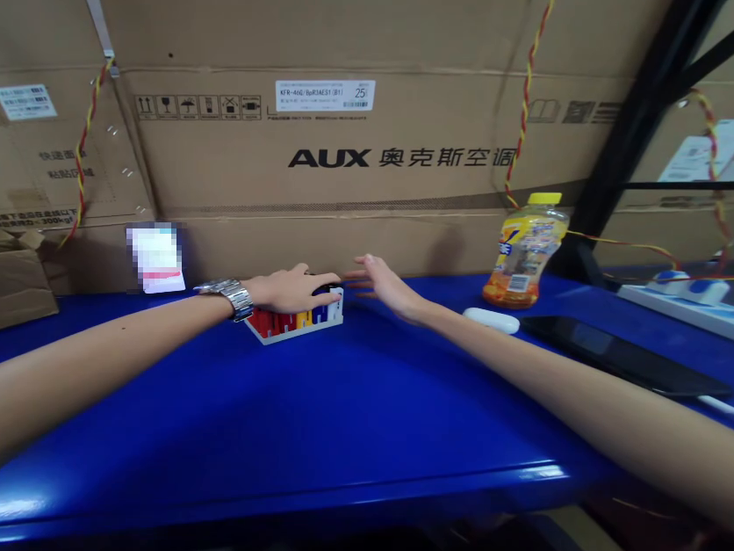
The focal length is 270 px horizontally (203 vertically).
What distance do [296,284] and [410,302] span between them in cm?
13.4

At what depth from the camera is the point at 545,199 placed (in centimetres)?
45.0

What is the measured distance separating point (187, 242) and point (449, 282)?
1.710ft

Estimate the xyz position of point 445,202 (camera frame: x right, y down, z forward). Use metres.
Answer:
(0.132, -0.175, 0.555)

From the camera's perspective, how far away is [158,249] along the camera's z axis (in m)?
0.390

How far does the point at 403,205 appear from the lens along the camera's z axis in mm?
521

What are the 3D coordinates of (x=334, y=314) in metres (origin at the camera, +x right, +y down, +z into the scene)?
(-0.046, 0.071, 0.377)

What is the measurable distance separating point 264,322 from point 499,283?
0.372 metres

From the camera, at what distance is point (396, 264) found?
58.5 centimetres

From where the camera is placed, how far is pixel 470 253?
64.3cm

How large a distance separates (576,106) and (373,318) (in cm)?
55.3

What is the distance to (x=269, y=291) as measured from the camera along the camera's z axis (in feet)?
0.856

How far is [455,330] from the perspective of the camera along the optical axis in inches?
12.82

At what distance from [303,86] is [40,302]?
0.573 metres

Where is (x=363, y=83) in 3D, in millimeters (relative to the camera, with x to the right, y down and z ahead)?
(-6, -366, 391)

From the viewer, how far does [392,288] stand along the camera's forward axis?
1.140 feet

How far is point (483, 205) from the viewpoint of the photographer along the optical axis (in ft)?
1.929

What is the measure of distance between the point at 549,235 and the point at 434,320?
0.793ft
